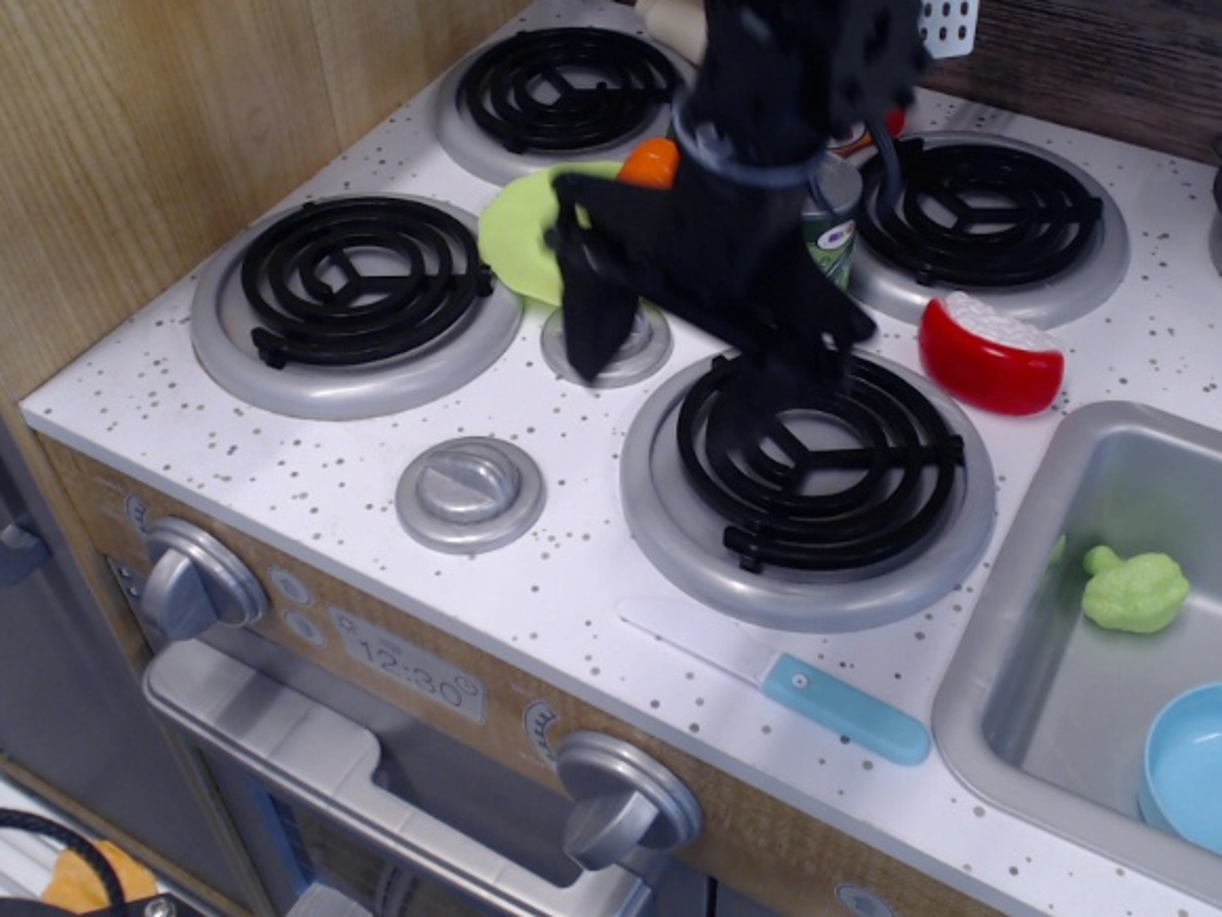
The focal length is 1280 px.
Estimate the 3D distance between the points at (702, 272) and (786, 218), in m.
0.03
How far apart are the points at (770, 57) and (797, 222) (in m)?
0.08
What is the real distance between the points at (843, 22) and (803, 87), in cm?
2.7
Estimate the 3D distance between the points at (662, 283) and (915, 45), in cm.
10.3
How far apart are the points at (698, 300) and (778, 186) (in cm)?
6.2
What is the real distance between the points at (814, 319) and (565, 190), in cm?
7.9
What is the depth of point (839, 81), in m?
0.29
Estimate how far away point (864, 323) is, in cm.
35.0
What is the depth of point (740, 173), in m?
0.31
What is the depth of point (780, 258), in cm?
35.9
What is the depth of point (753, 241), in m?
0.33
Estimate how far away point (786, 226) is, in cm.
36.3
